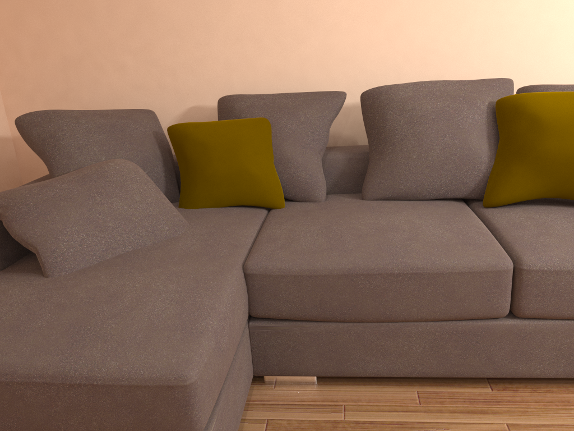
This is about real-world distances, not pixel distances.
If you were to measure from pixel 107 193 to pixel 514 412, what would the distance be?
1.78 metres

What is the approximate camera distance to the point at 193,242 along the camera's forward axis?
207 centimetres

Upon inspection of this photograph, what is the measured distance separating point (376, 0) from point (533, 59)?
0.97m

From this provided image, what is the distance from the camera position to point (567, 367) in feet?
6.15

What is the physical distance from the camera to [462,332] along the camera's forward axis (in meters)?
1.87

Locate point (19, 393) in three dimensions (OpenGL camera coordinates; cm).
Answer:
(-73, -49, -136)

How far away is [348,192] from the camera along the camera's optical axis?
9.08 feet

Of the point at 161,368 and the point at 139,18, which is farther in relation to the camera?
the point at 139,18

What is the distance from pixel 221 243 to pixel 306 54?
1481mm

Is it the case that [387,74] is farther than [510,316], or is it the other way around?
[387,74]

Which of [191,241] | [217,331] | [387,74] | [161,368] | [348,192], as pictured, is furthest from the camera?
[387,74]

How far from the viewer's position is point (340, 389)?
2009mm

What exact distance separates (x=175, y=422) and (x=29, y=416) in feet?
1.37

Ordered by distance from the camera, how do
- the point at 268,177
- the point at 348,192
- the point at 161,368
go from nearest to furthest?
the point at 161,368, the point at 268,177, the point at 348,192

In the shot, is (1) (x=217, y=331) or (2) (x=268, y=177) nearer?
(1) (x=217, y=331)

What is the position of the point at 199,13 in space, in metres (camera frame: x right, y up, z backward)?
(-0.53, 1.21, -2.99)

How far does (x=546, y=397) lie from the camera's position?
188cm

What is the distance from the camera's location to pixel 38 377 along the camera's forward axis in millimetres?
1344

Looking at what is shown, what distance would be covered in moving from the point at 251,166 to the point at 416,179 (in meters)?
0.82

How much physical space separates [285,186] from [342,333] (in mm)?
949

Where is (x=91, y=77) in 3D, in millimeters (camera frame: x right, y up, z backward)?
(-1256, 886, -3188)

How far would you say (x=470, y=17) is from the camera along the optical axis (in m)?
2.84

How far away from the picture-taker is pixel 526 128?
2224 mm
